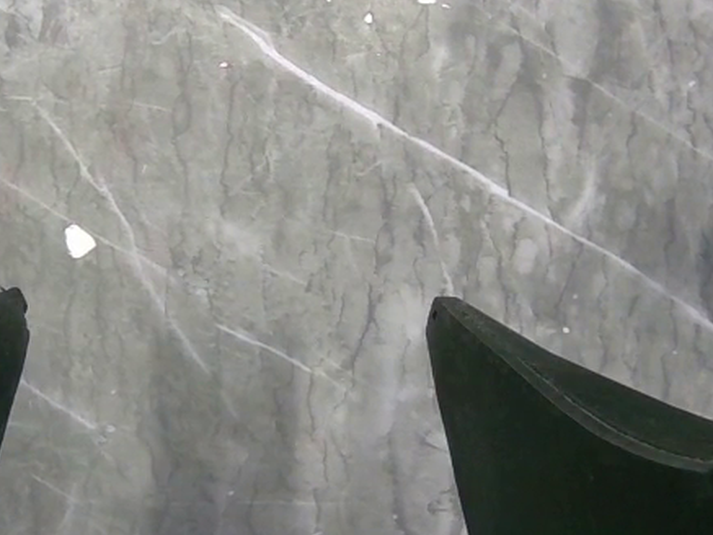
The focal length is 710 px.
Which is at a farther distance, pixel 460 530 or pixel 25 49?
pixel 460 530

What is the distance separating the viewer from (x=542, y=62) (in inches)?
8.35

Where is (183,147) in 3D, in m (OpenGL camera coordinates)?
(-0.052, 0.036, -0.205)

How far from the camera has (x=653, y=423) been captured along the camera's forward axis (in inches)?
3.45

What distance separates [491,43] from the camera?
0.210 m

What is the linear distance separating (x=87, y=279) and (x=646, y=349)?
17.0 centimetres

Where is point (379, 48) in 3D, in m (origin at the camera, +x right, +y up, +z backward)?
(0.006, 0.064, -0.207)

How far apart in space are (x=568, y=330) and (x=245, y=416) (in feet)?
0.330

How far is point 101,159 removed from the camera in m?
0.203

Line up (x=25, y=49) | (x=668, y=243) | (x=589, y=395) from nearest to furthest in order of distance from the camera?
1. (x=589, y=395)
2. (x=25, y=49)
3. (x=668, y=243)

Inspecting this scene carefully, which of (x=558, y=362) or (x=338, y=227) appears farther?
(x=338, y=227)

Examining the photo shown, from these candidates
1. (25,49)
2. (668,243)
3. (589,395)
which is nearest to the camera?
(589,395)

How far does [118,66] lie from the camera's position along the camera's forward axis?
0.656 feet

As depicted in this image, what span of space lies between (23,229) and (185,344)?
0.061 m

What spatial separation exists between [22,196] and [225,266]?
0.066 meters

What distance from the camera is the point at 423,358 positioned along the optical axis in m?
0.221

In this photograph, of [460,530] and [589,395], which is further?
[460,530]

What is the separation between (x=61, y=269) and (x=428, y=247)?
0.366ft

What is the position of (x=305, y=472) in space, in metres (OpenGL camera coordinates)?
(-0.016, -0.063, -0.223)

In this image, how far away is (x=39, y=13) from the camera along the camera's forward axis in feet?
0.641

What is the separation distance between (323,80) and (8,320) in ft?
0.376

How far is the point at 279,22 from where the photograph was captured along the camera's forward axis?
20.3 centimetres

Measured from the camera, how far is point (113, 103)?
0.201 metres
